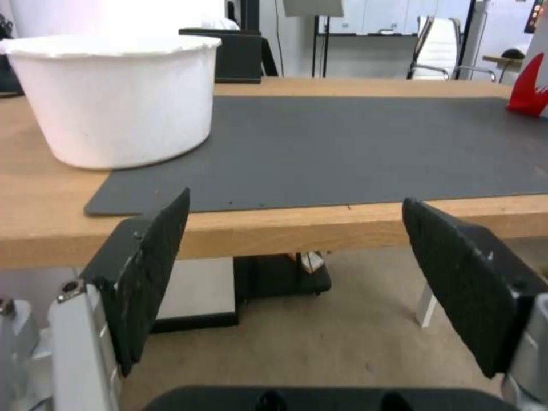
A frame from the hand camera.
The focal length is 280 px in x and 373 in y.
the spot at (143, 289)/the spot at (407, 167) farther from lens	The spot at (407, 167).
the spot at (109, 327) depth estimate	7.6 cm.
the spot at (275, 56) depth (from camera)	297.4 cm.
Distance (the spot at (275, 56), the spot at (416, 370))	259.8 cm.
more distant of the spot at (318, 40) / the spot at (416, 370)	The spot at (318, 40).
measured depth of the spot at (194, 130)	33.7 cm.
